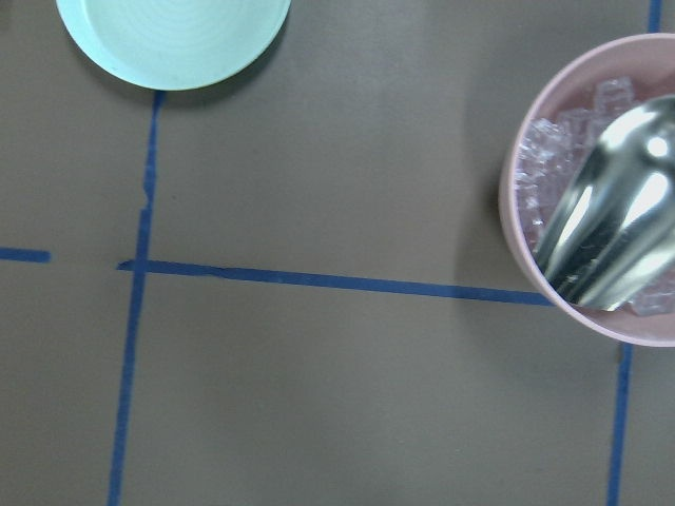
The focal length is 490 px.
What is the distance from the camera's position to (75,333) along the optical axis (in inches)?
15.44

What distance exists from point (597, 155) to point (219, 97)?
0.28 metres

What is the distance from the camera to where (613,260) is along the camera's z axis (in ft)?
1.10

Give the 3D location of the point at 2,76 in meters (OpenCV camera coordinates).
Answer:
(-0.273, -0.142, 0.394)

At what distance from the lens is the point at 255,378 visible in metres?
0.40

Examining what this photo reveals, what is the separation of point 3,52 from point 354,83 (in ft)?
0.94

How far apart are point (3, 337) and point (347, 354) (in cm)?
27.7

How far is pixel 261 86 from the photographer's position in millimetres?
399

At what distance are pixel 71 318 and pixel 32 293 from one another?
3.7cm

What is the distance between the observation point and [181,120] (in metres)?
0.40

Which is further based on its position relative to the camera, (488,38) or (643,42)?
(488,38)

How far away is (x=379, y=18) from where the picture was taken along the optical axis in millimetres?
402

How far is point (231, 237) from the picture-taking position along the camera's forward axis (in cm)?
39.6

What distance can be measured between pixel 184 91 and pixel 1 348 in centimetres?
25.4

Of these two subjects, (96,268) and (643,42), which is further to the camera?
(96,268)

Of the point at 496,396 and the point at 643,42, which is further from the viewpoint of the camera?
the point at 496,396

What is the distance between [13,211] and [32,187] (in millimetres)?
25

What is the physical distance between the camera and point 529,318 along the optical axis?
402 millimetres

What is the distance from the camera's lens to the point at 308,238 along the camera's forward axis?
39.8 cm

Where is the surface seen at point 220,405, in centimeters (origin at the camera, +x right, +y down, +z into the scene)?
(-9.5, 12.5, 39.4)

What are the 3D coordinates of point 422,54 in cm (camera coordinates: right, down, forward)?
(6.9, -16.3, 40.2)
